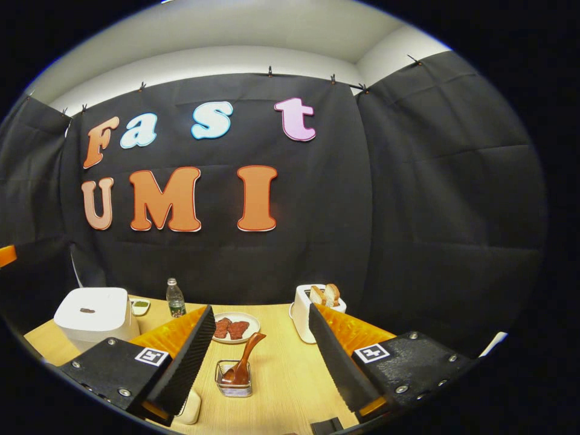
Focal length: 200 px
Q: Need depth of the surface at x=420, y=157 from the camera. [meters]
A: ~0.651 m
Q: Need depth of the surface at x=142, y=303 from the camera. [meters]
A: ~0.604 m
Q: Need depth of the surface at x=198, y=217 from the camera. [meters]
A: ~0.747 m
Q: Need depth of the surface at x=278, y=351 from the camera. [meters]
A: ~0.453 m
